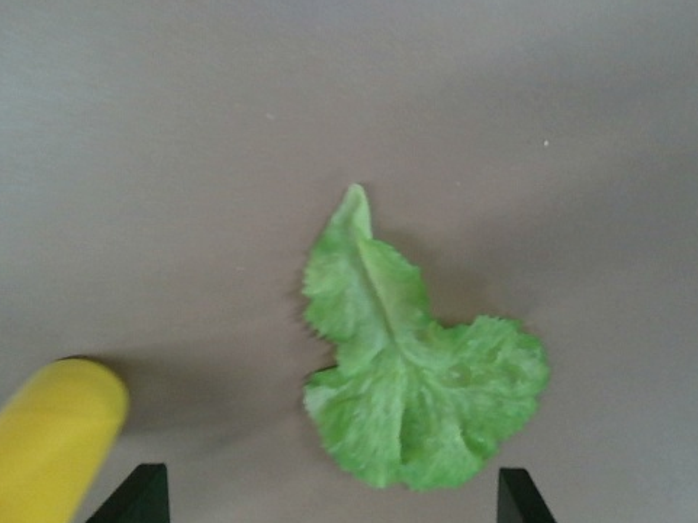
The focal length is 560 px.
Q: If an editor dragged the two together until they overlapped, respecting occlusion by depth, which of the green lettuce leaf or the yellow bottle @ <15, 487> would stay fully visible?
A: the yellow bottle
Q: Would the yellow bottle @ <15, 487> need a longer hook than the green lettuce leaf to pull it in to the camera?
A: no
Q: Is the yellow bottle @ <15, 487>'s center x pixel coordinate less than the green lettuce leaf's?
A: yes
Q: Were the yellow bottle @ <15, 487> swapped with the green lettuce leaf, would the yellow bottle @ <15, 487> move toward the right side of the frame?
A: yes
